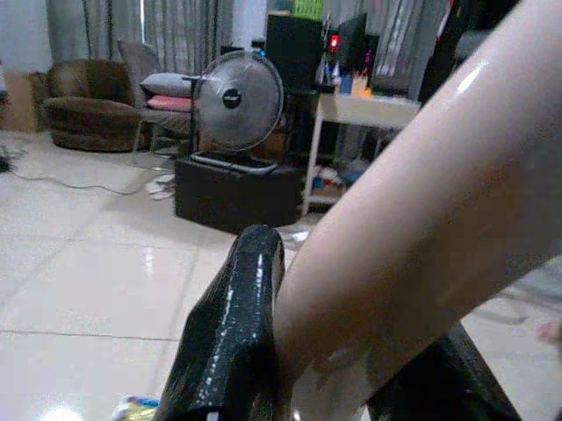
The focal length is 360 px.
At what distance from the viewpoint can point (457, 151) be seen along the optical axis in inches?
2.42

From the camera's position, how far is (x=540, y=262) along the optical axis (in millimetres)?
70

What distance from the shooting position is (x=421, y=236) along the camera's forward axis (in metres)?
0.069

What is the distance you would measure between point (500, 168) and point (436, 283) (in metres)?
0.026

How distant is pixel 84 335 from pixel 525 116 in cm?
116.7

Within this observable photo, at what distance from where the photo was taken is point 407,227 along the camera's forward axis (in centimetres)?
6.9

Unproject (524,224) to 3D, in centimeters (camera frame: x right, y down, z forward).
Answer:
(4.3, 0.3, 6.3)

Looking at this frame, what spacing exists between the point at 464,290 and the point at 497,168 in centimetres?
2.7

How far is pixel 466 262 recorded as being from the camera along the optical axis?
6.9 centimetres

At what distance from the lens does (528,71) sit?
6.0 cm

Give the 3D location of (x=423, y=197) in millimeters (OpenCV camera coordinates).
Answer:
(26, -2, 66)

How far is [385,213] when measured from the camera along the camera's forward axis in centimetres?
7.1

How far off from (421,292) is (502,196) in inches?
0.95

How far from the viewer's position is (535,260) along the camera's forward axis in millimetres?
70

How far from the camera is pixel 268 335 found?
2.39 inches

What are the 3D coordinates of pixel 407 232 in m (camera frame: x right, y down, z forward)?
(0.025, 0.005, 0.070)

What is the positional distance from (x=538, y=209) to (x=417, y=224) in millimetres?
20
